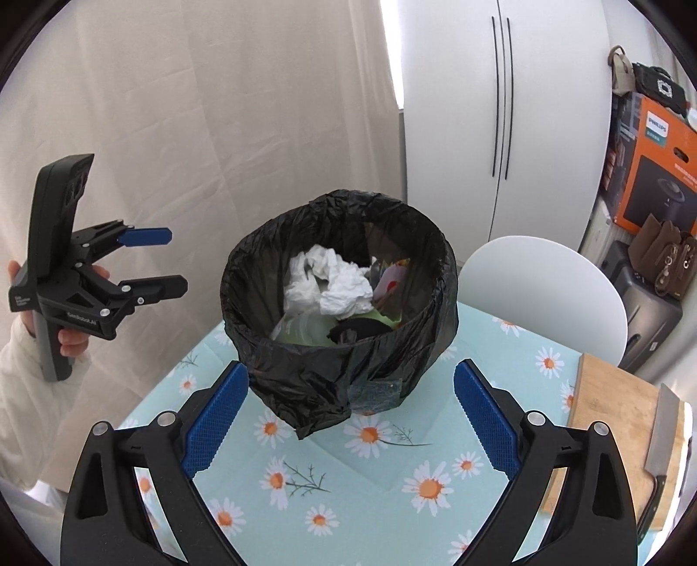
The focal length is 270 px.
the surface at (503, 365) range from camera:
33 centimeters
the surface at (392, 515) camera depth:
22 centimeters
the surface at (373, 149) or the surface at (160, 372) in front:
the surface at (160, 372)
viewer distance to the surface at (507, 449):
6 centimeters
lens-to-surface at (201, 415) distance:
7 centimeters
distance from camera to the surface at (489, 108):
84 centimeters
